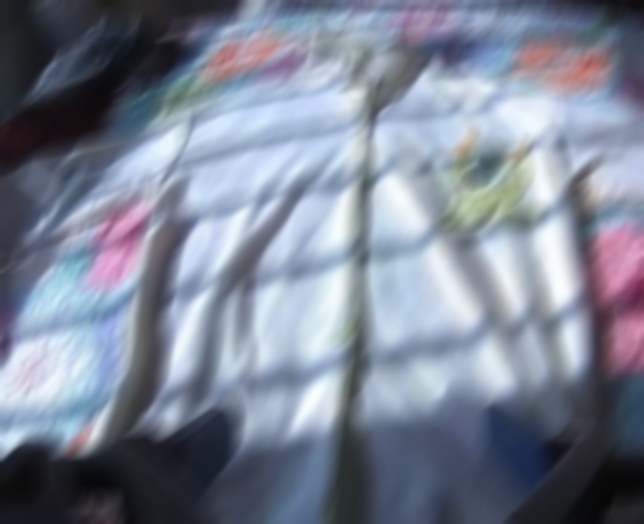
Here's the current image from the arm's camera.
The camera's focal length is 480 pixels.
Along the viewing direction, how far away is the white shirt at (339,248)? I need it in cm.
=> 50.5
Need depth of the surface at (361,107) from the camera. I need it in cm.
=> 65.1
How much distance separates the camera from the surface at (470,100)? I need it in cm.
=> 63.0
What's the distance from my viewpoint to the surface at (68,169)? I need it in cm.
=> 70.0
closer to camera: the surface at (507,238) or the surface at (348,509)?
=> surface at (348,509)
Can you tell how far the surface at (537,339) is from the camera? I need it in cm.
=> 39.0
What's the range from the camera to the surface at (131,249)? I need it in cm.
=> 58.0
